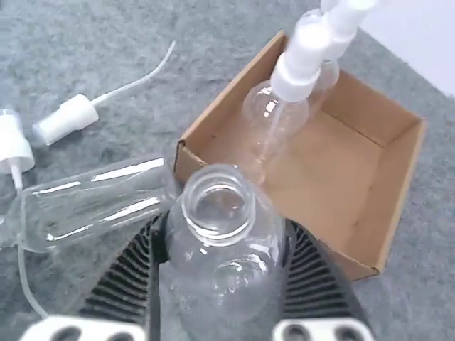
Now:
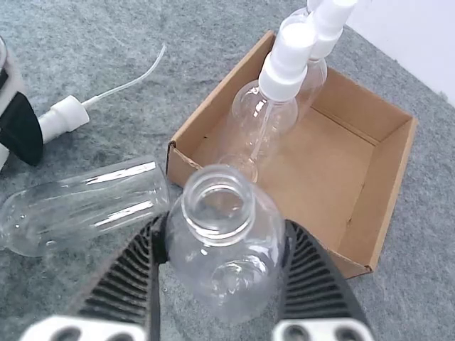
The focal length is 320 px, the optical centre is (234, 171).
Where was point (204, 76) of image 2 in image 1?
[214, 75]
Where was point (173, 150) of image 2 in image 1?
[182, 149]
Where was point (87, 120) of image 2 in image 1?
[97, 118]
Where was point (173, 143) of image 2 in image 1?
[183, 141]
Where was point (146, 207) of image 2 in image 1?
[153, 204]
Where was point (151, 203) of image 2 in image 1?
[157, 199]
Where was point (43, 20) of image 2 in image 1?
[55, 18]
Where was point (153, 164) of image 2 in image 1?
[161, 161]
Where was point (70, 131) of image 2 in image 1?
[79, 129]
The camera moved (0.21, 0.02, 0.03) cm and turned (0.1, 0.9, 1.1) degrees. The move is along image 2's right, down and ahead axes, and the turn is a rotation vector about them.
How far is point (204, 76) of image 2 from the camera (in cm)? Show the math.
Match in image 1: (214, 75)
Lens distortion: small
Corrected for the turn = (214, 75) rotated by (-0.1, -0.9, -1.1) degrees = (207, 76)
Disparity in x = 207 − 204 = 3 px, too small to triangulate
Depth ≈ 32.5 cm
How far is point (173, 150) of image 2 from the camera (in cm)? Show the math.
Match in image 1: (182, 149)
Lens distortion: small
Corrected for the turn = (182, 149) rotated by (-0.1, -0.9, -1.1) degrees = (176, 151)
Disparity in x = 176 − 173 = 3 px, too small to triangulate
Depth ≈ 21.9 cm
